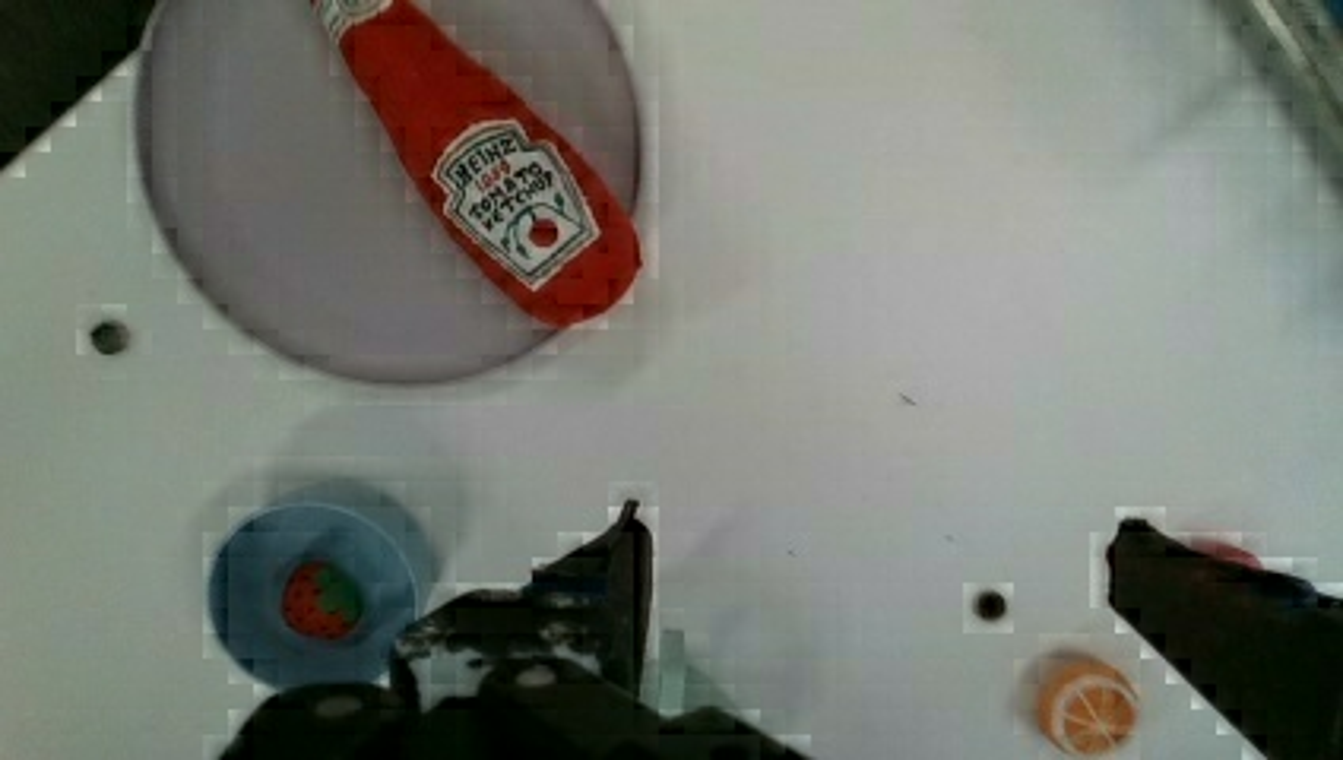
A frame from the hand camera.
Looking at the red strawberry at <324, 606>, how wide is it? (Unit: millimetres) A rough figure will do. Number only.
40
